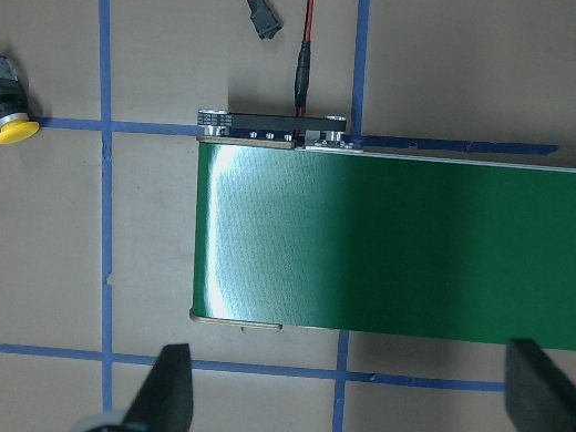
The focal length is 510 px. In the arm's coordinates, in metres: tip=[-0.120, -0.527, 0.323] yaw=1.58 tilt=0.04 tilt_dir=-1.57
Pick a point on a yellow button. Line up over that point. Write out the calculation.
Yellow button: pixel (14, 132)
Where the gripper would land: (336, 202)
Error right in the picture ≈ -0.286 m
Error up in the picture ≈ 0.062 m
Picture right, in the arm's axes = (cos(yaw), sin(yaw)) = (cos(1.58), sin(1.58)) = (-0.009, 1.000)
Picture up, in the arm's axes = (-sin(yaw), cos(yaw)) = (-1.000, -0.009)
Move = error right × picture right + error up × picture up = -0.286 × (-0.009, 1.000) + 0.062 × (-1.000, -0.009) = (-0.059, -0.287) m
Goal = tip + move = (-0.120, -0.527) + (-0.059, -0.287) = (-0.179, -0.814) m
Length of the move = √((-0.059)² + (-0.287)²) = 0.293 m
Lined up to begin with (within 0.02 m)? 0.293 ≥ 0.02, so no
